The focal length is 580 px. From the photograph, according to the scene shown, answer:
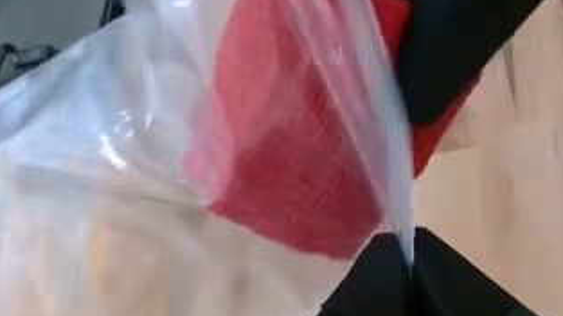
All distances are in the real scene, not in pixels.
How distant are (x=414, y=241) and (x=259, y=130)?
36 millimetres

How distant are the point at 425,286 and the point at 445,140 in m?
0.291

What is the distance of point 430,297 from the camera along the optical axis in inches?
3.02

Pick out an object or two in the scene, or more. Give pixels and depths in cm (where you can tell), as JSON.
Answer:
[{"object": "bag", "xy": [108, 194]}, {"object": "roll", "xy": [297, 105], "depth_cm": 10.8}]

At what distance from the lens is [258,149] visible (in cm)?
11.2

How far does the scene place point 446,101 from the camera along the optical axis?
111 mm

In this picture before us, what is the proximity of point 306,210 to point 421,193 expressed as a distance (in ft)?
0.838

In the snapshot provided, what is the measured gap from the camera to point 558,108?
1.043 ft

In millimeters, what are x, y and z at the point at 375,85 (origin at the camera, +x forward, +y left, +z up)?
(106, -17, 13)

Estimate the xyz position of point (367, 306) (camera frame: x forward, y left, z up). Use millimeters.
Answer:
(73, -11, -19)

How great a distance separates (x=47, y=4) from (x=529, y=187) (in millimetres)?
3159

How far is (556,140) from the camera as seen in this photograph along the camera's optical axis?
0.312m

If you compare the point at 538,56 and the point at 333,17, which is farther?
the point at 538,56

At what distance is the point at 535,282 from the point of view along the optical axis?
292mm

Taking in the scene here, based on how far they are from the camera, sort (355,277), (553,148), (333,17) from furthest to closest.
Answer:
(553,148), (333,17), (355,277)

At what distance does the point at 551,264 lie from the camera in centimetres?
29.0

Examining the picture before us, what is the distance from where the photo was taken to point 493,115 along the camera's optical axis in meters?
0.343

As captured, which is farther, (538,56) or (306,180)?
(538,56)
